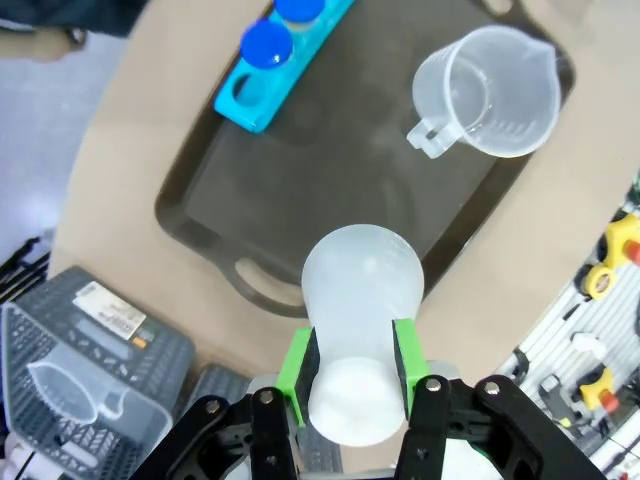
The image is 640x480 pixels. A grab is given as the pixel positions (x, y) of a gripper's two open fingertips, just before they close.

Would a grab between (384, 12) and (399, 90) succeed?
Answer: No

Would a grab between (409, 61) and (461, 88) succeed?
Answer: Yes

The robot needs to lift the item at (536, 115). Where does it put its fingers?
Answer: [[429, 45], [461, 60]]

